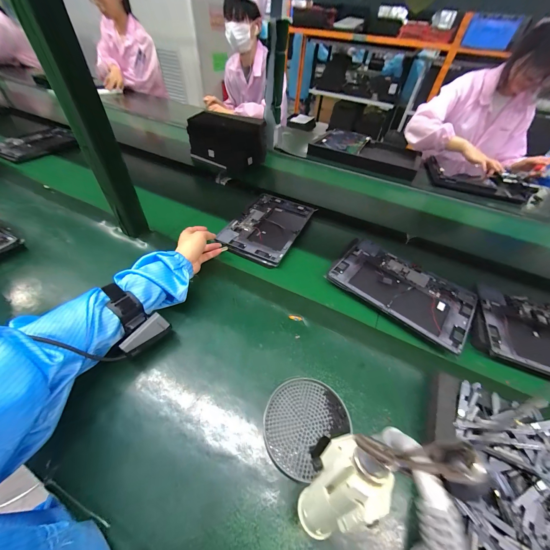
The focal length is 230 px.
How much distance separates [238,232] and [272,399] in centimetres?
38.1

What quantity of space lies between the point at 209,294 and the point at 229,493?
290 millimetres

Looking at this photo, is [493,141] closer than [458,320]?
No

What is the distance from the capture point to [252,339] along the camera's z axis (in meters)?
0.398

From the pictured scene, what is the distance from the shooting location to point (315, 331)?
42.1 centimetres

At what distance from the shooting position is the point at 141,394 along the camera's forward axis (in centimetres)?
33.0

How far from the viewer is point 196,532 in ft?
0.836

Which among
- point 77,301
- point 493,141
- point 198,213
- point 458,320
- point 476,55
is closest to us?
point 77,301

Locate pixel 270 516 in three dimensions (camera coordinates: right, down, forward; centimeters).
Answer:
(-0.5, 26.9, 26.1)

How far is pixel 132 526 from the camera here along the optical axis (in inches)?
10.18

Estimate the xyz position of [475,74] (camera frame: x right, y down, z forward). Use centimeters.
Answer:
(80.1, -80.1, 94.0)

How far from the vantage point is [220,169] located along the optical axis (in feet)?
2.705

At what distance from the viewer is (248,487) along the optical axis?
0.277 meters

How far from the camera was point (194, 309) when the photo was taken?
1.416 feet

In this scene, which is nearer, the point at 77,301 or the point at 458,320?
the point at 77,301

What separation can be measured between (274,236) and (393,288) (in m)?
0.288

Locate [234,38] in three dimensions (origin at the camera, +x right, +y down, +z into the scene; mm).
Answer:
(-201, -1174, 1168)

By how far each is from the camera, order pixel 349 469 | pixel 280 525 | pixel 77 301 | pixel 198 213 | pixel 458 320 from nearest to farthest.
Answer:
pixel 349 469, pixel 280 525, pixel 77 301, pixel 458 320, pixel 198 213

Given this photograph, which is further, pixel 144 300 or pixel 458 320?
pixel 458 320

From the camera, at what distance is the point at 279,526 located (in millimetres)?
257

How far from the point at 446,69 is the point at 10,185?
2.888 metres

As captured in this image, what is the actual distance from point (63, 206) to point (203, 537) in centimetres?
74.7

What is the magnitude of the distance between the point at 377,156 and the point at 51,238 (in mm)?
1144
